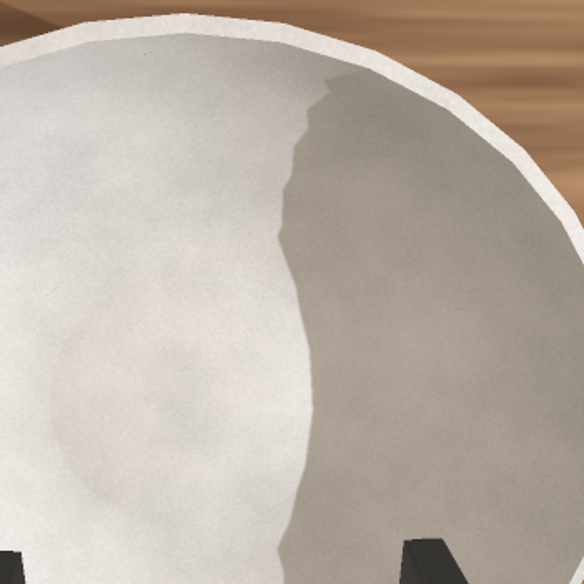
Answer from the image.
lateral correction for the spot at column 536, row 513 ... right
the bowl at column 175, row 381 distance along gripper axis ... 2.7 inches
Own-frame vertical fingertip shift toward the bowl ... up
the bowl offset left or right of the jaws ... 0.4 inches to the left
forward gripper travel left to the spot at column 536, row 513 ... 1.6 inches
